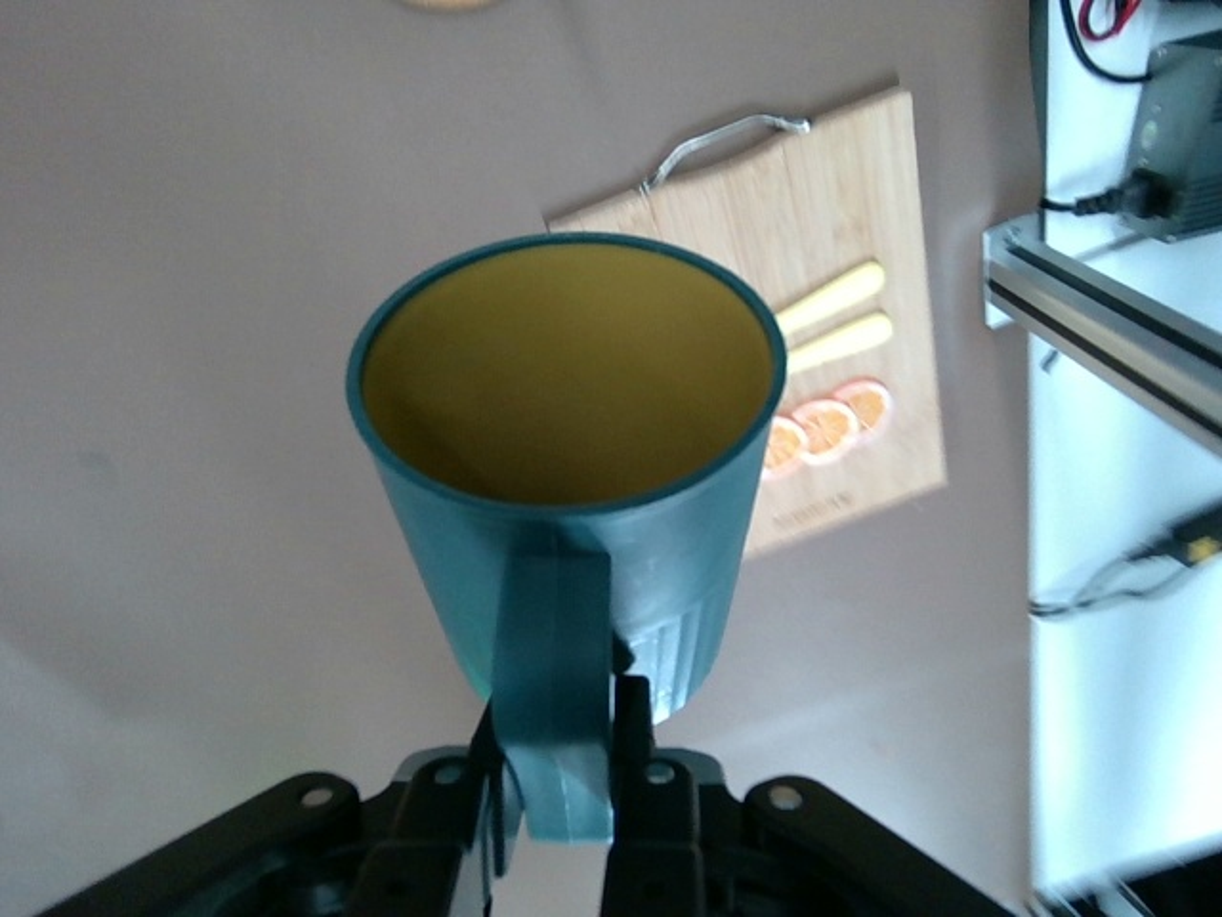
Q1. Would the handle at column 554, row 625 need a longer hook than the cup to pull it in to the camera? Format: JSON
A1. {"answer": "no"}

Q2. Claim one: the cup is bigger than the handle. Claim two: the handle is bigger than the cup. Which claim is true, claim two or claim one? Format: JSON
A2. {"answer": "claim one"}

Q3. If the items were listed from top to bottom as they appear in the image, would the cup come after the handle? Format: JSON
A3. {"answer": "no"}

